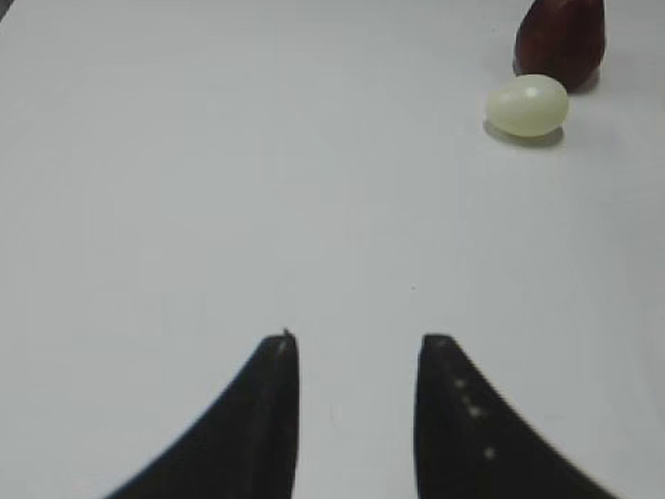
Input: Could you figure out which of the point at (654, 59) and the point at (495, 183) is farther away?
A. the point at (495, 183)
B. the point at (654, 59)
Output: B
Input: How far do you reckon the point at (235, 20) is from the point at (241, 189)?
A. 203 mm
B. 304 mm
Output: A
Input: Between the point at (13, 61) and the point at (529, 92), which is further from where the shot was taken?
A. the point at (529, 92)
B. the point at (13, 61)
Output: B
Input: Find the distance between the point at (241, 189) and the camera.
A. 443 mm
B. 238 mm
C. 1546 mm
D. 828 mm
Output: A
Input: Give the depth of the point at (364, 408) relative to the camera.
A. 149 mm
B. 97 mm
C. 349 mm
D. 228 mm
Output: C
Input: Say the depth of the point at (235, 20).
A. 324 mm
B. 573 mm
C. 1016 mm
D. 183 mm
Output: B
